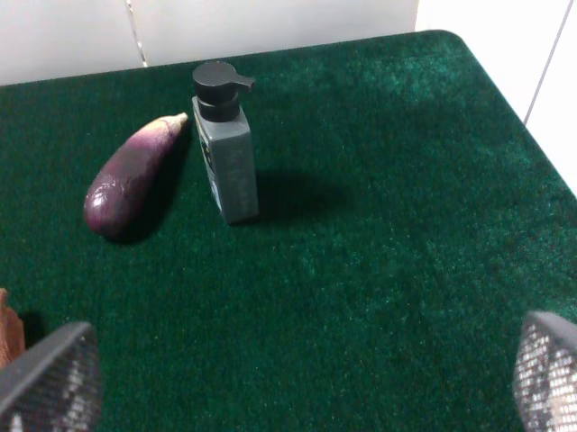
**To drag the aubergine toward the middle of the image, which side of it do you hold, left or right?**
right

**If the bottle at column 221, row 121 tows the aubergine behind it, which way is the pair heading in the image, right or left?**
right

